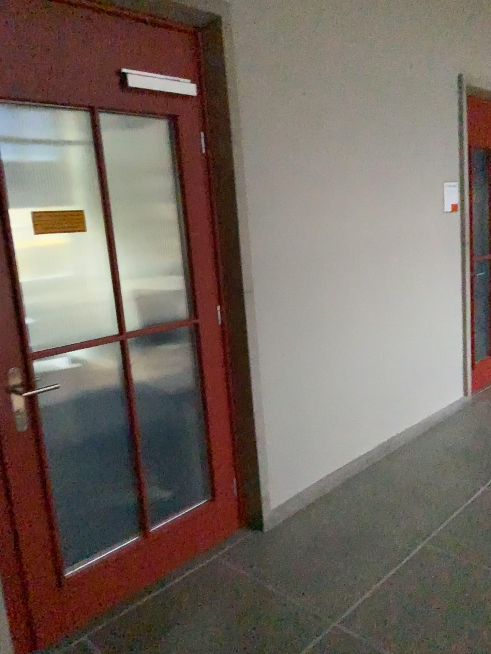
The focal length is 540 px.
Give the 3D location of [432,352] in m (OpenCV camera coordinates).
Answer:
(1.37, 0.24, 3.97)

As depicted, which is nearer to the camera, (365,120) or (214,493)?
(214,493)

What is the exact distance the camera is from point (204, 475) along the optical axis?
259cm

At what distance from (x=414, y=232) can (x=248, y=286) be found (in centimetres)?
164

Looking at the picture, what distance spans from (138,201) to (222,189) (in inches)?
17.8

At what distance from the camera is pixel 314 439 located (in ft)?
9.92

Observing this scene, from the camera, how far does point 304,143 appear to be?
2.81 metres

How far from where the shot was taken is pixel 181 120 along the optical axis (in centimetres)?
236

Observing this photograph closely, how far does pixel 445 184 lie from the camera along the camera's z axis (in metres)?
3.97

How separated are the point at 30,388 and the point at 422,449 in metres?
2.50

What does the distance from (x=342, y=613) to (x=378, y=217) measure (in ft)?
7.23

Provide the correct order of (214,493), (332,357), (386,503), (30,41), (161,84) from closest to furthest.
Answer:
(30,41) < (161,84) < (214,493) < (386,503) < (332,357)

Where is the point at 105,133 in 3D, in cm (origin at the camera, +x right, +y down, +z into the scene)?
(-53, -72, 208)

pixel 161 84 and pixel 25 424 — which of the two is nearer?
pixel 25 424

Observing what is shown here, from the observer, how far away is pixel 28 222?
1896mm

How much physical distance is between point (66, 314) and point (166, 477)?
4.19ft

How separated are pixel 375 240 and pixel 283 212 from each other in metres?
0.85

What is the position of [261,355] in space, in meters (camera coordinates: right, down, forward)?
(0.08, 0.17, 2.68)

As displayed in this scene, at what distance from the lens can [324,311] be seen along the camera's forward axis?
3.02m

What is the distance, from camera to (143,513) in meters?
2.30

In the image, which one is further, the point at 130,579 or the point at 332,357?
the point at 332,357

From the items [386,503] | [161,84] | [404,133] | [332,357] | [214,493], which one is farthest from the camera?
[404,133]

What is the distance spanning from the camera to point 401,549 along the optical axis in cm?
245
